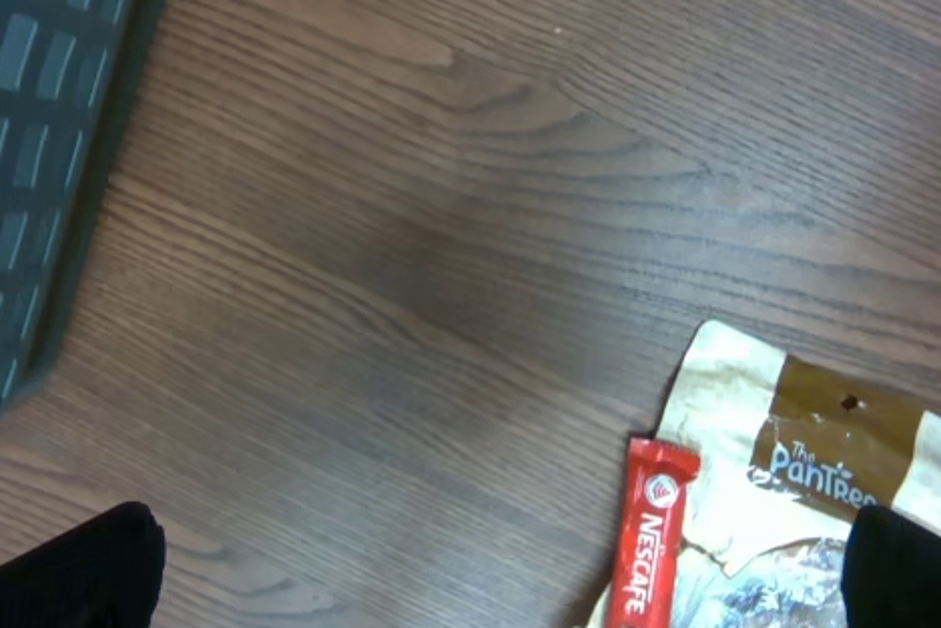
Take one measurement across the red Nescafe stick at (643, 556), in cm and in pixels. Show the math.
Physical span ≈ 2.6 cm
Edge pixels: (619, 553), (674, 561)
Apparent span = √((674 - 619)² + (561 - 553)²) = 56 px
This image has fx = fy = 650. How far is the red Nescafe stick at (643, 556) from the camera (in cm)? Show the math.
Depth = focal length × physical span / apparent span = 650 × 2.6 / 56 = 30.2 cm
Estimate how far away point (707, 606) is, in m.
0.32
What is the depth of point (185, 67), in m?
0.32
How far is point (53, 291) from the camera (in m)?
0.32
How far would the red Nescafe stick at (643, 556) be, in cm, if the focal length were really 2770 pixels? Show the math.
Depth = focal length × physical span / apparent span = 2770 × 2.6 / 56 = 128.6 cm
